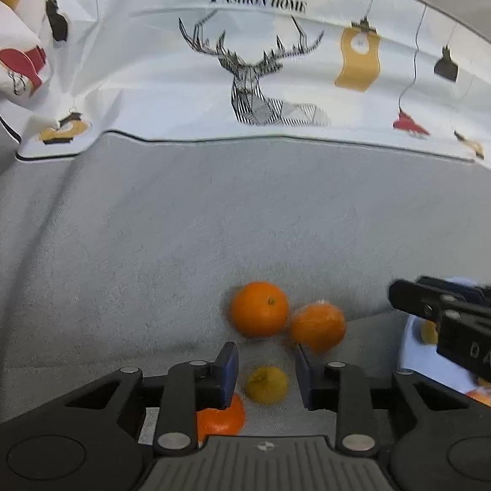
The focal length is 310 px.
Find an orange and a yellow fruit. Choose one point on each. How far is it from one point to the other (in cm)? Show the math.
Orange: pixel (259, 308), depth ≈ 20.6 cm
Yellow fruit: pixel (266, 387), depth ≈ 19.2 cm
Difference in the image plane ≈ 5.0 cm
Depth difference = 20.6 − 19.2 = 1.4 cm
Distance = √(difference in the image plane² + depth difference²) = √(5.0² + 1.4²) = 5.2 cm
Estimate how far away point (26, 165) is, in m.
0.226
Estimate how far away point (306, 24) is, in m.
0.321
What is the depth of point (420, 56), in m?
0.368
